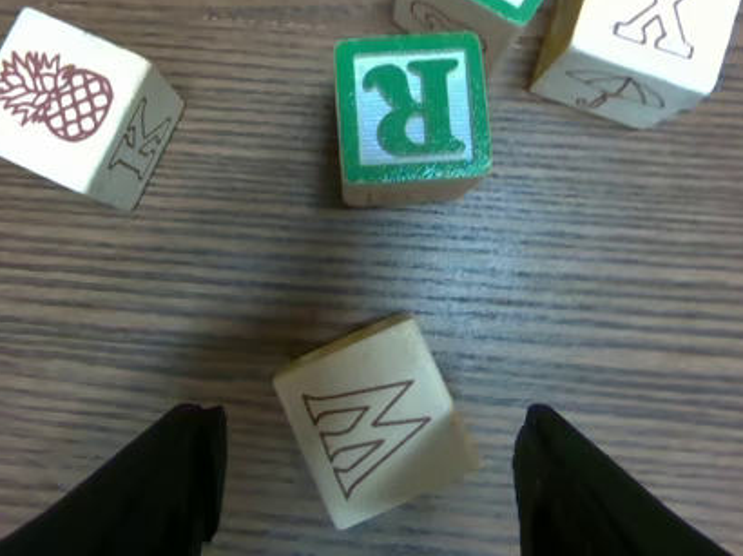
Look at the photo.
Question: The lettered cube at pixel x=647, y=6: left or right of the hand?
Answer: Right.

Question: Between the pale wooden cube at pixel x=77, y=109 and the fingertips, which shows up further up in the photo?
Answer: The pale wooden cube at pixel x=77, y=109.

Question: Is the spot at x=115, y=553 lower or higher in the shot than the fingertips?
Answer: Lower.

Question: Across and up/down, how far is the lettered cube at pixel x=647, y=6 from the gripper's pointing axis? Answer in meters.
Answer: Right: 0.060 m, up: 0.061 m.

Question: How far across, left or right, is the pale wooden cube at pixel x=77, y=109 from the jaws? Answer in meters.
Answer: Left: 0.054 m.

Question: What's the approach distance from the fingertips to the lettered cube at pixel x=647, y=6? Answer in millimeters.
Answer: 55 mm.

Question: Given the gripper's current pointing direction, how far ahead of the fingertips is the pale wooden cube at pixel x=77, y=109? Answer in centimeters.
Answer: 4.5 cm.

